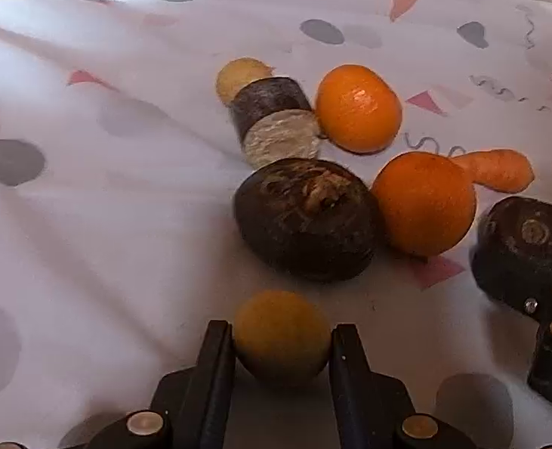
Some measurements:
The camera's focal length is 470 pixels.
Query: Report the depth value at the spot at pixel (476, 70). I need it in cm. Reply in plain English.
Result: 29.5 cm from the camera.
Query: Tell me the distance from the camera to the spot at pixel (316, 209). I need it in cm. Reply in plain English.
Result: 13.9 cm from the camera.
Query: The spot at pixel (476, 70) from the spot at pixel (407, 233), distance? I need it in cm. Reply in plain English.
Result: The distance is about 20.7 cm.
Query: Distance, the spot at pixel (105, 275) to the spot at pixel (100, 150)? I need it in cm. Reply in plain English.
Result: About 5.8 cm, straight-line.
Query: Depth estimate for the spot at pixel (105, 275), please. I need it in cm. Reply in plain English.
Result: 13.2 cm, roughly.
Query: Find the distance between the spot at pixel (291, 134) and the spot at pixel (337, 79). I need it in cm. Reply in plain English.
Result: The distance is about 3.8 cm.
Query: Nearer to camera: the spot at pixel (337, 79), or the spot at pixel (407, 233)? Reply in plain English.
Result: The spot at pixel (407, 233).
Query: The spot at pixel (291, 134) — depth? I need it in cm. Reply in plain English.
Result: The camera is 17.1 cm from the spot at pixel (291, 134).
